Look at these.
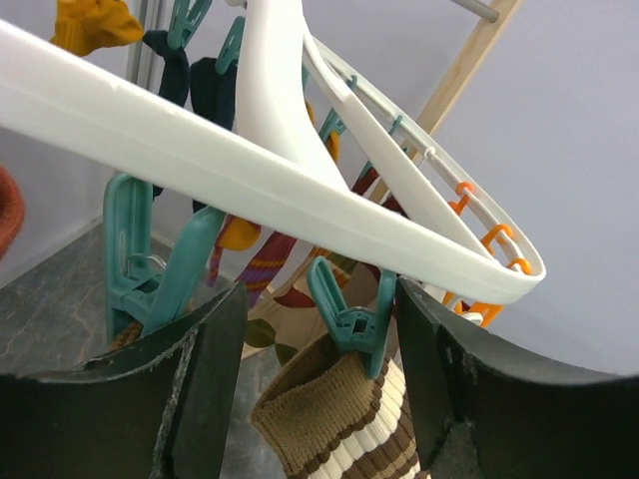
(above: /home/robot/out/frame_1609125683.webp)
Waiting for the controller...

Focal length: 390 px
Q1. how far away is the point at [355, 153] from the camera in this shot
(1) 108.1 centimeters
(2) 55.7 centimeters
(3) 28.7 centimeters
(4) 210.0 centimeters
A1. 2

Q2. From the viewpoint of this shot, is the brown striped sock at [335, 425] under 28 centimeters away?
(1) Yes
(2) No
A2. 1

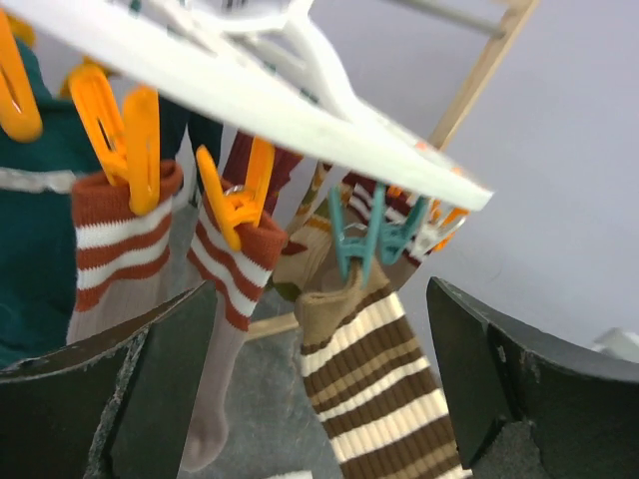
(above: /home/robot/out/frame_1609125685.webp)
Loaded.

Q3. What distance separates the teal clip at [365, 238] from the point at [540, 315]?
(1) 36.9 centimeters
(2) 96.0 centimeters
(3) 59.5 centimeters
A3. 3

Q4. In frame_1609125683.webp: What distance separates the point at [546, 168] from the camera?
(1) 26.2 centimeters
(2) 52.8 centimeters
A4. 2

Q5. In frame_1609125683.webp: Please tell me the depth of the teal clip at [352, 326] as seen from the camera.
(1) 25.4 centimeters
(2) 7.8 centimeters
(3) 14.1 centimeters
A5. 3

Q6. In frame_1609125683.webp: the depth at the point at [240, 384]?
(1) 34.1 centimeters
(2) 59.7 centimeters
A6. 2

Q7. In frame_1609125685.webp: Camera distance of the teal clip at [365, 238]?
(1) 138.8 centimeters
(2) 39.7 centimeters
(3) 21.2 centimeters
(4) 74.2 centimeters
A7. 3

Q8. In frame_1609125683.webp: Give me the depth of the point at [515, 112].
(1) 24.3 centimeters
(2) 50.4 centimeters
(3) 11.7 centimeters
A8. 2

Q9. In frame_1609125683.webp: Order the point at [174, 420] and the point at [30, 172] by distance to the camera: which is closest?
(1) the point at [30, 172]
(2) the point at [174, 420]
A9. 2

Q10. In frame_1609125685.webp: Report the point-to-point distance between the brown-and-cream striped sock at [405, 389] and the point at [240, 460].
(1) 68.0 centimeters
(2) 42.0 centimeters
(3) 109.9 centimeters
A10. 2

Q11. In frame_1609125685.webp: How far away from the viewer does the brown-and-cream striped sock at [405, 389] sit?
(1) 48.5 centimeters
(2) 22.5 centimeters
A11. 2

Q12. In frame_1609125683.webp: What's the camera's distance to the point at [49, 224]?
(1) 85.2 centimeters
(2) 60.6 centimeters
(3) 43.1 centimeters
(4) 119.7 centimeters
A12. 2

